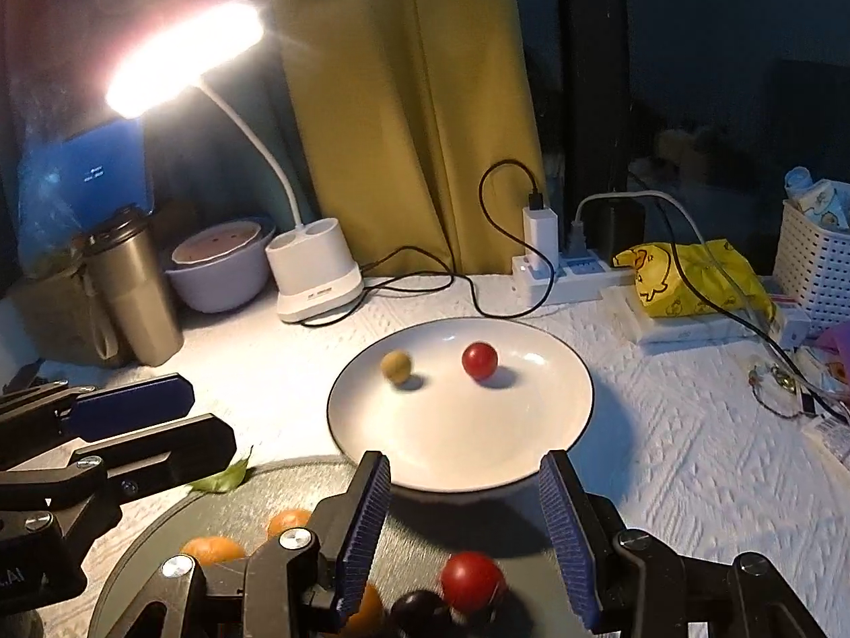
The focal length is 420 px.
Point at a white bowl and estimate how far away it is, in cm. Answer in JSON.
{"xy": [449, 432], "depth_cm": 27.4}
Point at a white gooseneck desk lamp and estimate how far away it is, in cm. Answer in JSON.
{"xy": [318, 277], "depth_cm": 44.6}
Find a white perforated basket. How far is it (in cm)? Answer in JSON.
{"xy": [804, 262], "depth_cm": 29.3}
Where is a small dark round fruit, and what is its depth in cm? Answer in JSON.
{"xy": [422, 614], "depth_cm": 15.8}
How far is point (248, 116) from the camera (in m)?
0.340
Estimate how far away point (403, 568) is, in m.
0.199
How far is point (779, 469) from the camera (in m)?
0.211
